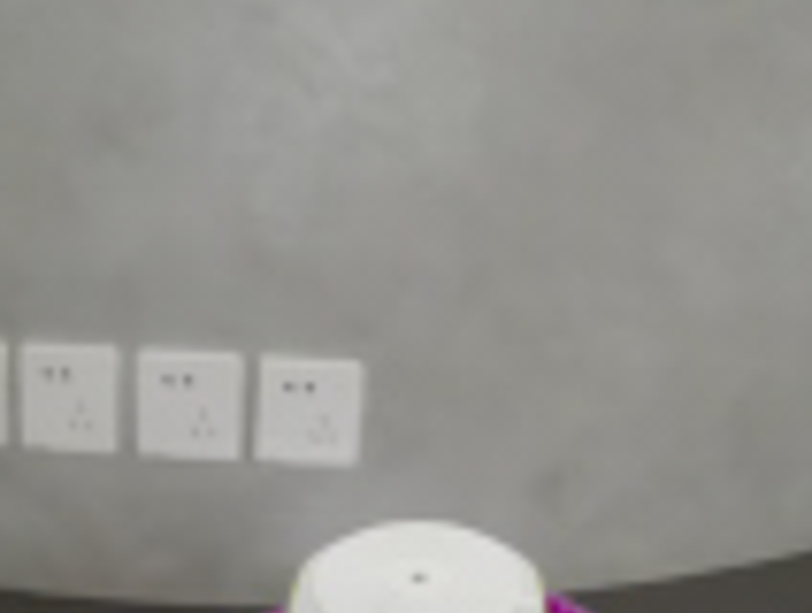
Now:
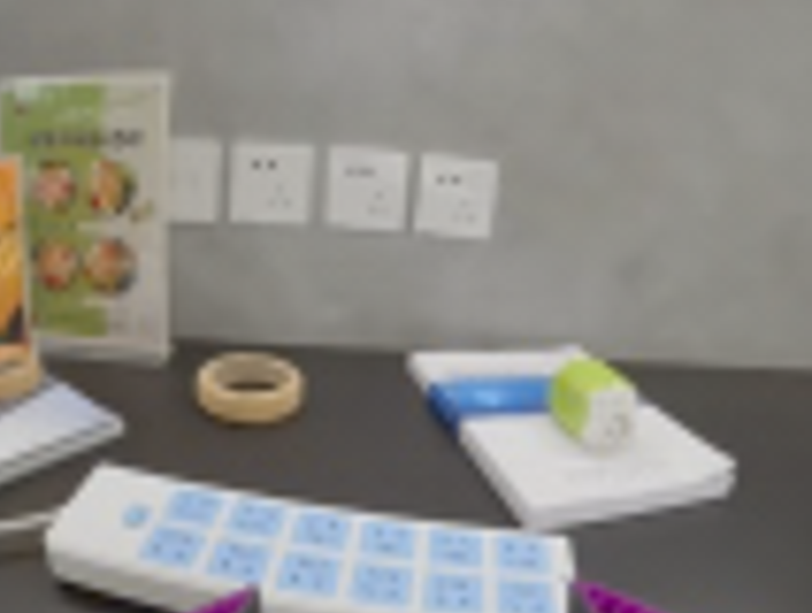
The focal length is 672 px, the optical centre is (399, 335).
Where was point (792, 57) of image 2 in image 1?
[741, 185]
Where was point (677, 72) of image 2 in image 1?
[601, 220]
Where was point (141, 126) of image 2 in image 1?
out of view
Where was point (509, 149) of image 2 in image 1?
[378, 339]
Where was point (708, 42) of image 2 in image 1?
[638, 176]
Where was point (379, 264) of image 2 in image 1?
[214, 501]
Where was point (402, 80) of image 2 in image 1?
[232, 255]
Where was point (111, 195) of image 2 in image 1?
out of view
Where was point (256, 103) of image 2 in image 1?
[47, 289]
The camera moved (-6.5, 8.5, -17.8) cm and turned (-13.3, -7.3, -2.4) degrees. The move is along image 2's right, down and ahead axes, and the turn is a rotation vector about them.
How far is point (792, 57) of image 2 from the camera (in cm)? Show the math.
In image 1: (741, 185)
Lens distortion: too large to triangulate
Estimated depth ≈ 72.3 cm
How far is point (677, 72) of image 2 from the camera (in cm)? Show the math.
In image 1: (601, 220)
Lens distortion: too large to triangulate
Estimated depth ≈ 71.7 cm
